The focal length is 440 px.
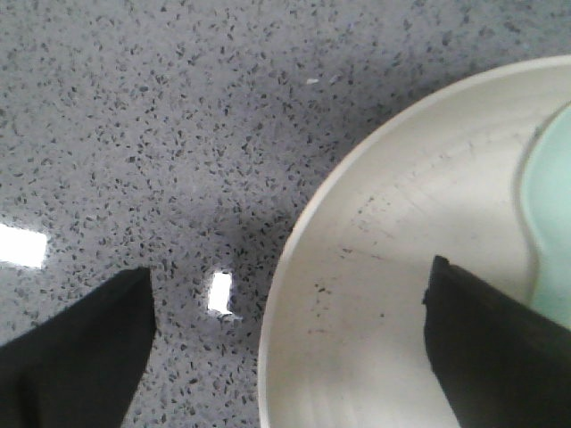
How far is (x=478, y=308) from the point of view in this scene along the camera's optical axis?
8.6cm

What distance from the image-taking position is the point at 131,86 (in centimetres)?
18.6

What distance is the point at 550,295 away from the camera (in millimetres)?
153

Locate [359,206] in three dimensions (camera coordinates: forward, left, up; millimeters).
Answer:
(156, -26, -4)

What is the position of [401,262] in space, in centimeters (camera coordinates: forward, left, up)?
(16.2, -4.2, -2.5)

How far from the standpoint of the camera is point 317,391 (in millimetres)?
158

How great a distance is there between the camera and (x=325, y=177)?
170 millimetres

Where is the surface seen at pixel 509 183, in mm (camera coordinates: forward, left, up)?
(158, -80, 4)

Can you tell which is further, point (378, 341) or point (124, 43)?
point (124, 43)

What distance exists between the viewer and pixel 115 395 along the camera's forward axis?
87 mm

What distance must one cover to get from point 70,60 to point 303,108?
4.13 inches

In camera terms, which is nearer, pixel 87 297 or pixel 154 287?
pixel 87 297

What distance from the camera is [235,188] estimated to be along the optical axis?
17.5cm

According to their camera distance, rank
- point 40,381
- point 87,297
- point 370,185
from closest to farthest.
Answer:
point 40,381
point 87,297
point 370,185

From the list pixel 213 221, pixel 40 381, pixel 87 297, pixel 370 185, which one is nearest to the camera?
pixel 40 381

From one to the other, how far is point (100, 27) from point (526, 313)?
190 millimetres

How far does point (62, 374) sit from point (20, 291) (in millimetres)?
139

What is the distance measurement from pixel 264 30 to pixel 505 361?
0.481ft

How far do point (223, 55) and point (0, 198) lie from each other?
11.5 cm

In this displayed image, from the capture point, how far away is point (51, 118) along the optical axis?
19.0 cm

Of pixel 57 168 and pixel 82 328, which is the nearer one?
pixel 82 328

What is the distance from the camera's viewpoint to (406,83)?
0.548 ft

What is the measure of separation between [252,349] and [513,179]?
0.115 metres
